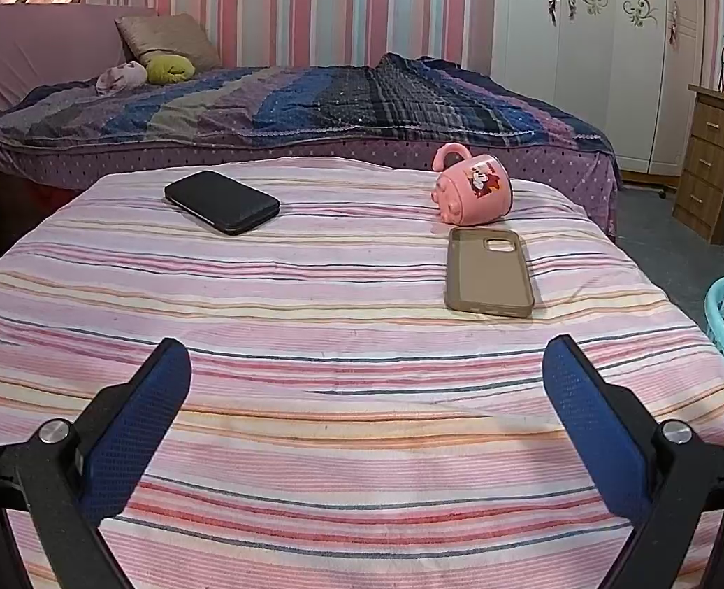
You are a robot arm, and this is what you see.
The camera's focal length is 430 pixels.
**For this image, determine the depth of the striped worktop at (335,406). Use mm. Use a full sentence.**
Along the camera's viewing axis, the striped worktop at (335,406) is 261 mm out.

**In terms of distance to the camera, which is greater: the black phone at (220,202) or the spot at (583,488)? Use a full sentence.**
Of the black phone at (220,202) and the spot at (583,488), the more distant from the viewpoint is the black phone at (220,202).

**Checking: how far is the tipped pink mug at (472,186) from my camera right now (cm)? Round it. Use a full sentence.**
The tipped pink mug at (472,186) lies at roughly 46 cm from the camera.

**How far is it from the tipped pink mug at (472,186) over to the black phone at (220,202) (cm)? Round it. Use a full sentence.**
A string stretched from the tipped pink mug at (472,186) to the black phone at (220,202) would measure 29 cm.

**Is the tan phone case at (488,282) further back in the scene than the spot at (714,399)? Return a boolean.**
true

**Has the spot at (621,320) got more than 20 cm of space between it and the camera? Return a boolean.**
true

